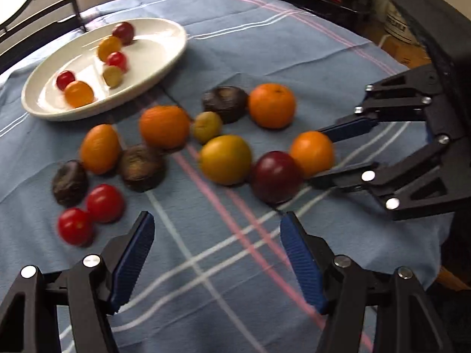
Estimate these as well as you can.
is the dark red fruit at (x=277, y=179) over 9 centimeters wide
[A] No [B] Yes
A
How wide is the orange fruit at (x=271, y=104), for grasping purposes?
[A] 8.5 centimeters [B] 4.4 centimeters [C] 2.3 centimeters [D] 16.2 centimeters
B
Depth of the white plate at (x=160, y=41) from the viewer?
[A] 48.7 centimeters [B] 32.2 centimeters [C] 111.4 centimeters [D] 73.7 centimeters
B
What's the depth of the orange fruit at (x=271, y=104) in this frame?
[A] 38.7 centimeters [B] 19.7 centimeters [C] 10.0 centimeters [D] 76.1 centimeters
B
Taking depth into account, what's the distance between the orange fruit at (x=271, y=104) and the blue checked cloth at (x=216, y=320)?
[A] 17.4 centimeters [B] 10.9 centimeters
A
